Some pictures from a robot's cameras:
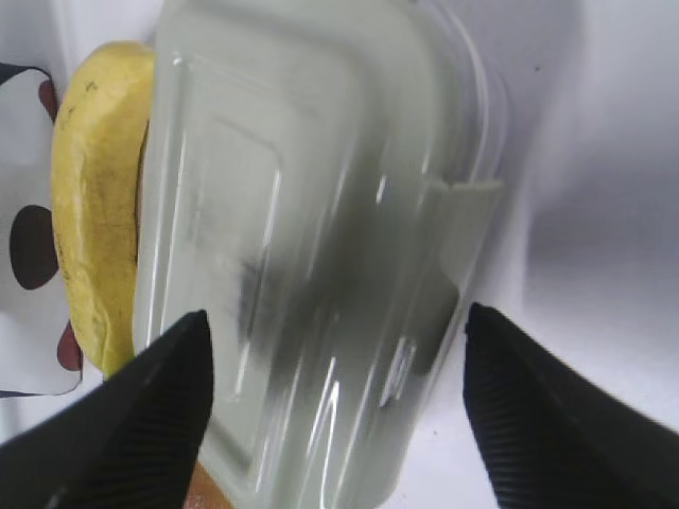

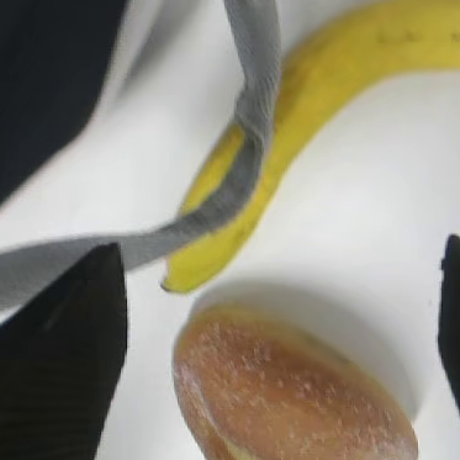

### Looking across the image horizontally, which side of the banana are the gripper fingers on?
Left

